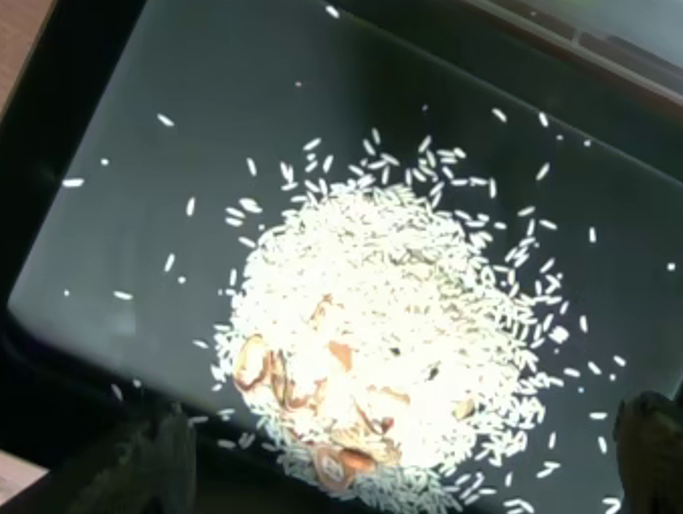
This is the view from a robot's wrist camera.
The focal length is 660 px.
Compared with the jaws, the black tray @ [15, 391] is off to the left.
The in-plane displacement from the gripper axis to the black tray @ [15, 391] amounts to 5 inches left and 4 inches down.
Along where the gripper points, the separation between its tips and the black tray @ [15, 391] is 4 inches.
